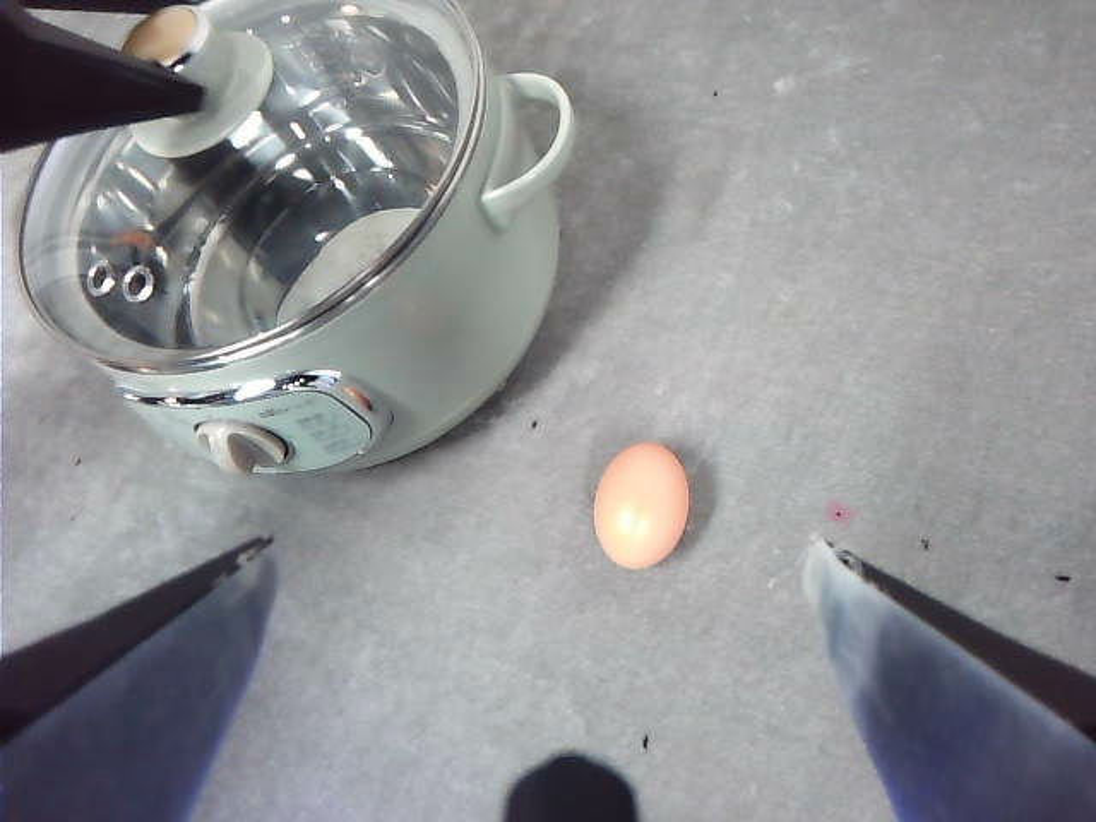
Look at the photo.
Quick check: width of the egg located at (641, 504)?

4.1 cm.

